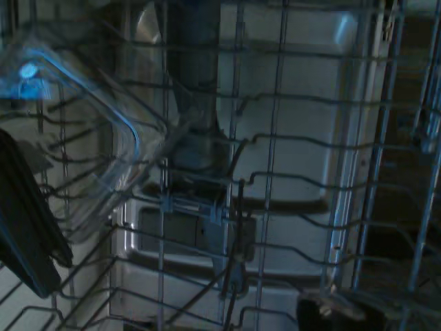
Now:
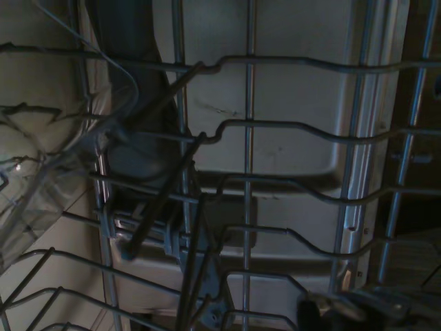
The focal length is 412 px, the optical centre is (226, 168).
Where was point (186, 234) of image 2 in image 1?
[226, 208]
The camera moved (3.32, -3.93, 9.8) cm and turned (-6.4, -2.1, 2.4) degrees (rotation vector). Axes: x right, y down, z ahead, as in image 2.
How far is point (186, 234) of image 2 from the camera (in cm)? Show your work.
Same point in image 1: (226, 208)
Lens distortion: small
With the camera's turn undone = (226, 208) rotated by (6.4, 2.1, -2.4) degrees = (242, 162)
Shift in y = 162 - 234 = -72 px
Pixels from centre = 162 - 168 = -6 px
Depth = (focal length · move down - pixels from centre · move ahead) / shift = (412 · (-3.93) - (-6) · 9.8) / (-72) = (-1619.16 - (-58.8)) / (-72) = -1560.36 / (-72) = 21.7 cm
